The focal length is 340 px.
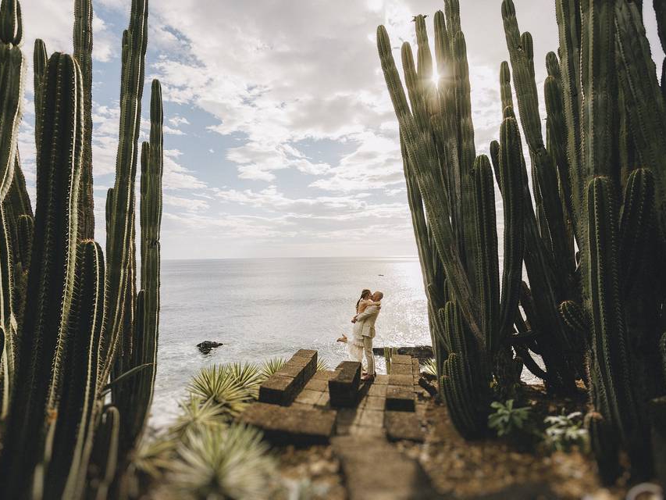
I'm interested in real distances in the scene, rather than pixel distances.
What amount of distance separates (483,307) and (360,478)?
265cm

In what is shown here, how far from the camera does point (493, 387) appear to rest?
4676 mm

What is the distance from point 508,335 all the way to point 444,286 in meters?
1.01

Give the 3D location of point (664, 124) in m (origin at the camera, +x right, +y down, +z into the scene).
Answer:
(3.37, -1.28, 3.59)

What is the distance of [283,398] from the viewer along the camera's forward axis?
4541 millimetres

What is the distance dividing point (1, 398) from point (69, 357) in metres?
0.62

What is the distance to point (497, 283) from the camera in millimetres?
4347

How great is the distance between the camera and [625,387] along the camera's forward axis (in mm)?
3264

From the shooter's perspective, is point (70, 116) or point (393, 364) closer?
point (70, 116)

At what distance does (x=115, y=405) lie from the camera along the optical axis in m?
4.05

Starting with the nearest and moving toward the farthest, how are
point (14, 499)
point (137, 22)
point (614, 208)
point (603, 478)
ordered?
1. point (14, 499)
2. point (603, 478)
3. point (614, 208)
4. point (137, 22)

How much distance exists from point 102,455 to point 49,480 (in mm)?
364

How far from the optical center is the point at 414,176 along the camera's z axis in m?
5.11

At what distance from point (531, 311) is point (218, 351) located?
24.9m

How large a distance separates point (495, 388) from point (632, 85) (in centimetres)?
383

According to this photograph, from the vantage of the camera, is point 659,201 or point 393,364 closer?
point 659,201

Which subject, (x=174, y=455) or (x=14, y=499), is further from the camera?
(x=174, y=455)

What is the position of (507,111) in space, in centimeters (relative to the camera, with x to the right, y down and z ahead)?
(245, -196, 489)

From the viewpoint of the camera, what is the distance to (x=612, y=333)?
335 centimetres

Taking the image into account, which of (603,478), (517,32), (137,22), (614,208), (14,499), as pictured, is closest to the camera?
(14,499)

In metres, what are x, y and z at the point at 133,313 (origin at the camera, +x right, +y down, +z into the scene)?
(-2.76, 0.87, 4.52)

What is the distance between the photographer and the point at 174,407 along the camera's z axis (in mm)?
3927

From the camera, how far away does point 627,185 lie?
141 inches
